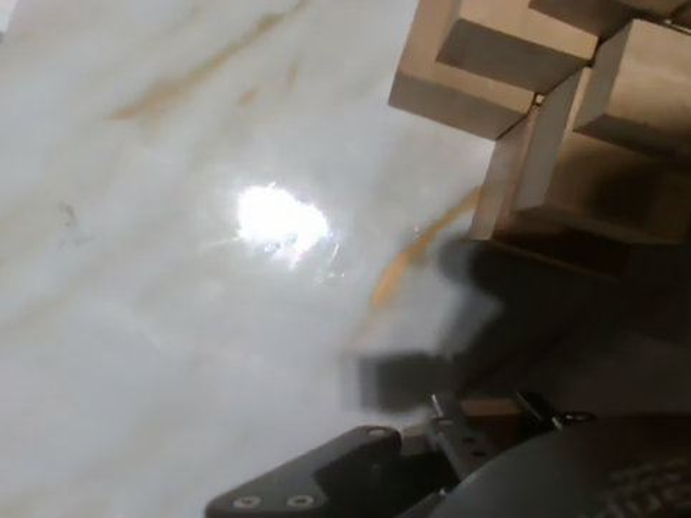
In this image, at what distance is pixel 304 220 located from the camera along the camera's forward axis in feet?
1.082

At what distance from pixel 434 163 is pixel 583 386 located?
13.8 cm

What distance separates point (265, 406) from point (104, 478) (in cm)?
8.8

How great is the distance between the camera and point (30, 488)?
334mm

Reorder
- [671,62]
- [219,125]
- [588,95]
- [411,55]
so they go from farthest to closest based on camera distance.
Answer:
[219,125] → [411,55] → [588,95] → [671,62]

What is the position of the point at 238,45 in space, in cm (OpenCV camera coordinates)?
(-5.3, -10.6, 32.8)

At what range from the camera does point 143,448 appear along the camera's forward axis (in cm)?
33.3

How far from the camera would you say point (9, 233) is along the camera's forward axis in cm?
33.2

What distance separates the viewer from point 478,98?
26.9cm

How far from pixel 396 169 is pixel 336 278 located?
6.3 cm

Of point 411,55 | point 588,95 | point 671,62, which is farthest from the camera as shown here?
point 411,55

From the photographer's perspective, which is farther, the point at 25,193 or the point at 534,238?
the point at 25,193

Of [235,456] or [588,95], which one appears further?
[235,456]

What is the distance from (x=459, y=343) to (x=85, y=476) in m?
0.200

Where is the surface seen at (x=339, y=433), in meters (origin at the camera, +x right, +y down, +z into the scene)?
(-0.003, 0.089, 0.332)

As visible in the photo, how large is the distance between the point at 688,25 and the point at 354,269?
187 mm

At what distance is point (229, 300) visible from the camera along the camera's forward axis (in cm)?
33.1

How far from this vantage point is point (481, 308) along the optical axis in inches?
12.98

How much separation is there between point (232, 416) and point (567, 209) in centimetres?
19.9

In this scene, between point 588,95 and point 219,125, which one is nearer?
point 588,95

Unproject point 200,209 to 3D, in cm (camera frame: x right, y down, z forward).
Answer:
(-7.2, -2.5, 33.0)

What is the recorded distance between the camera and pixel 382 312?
0.330 m

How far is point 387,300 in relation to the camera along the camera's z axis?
33.0 centimetres
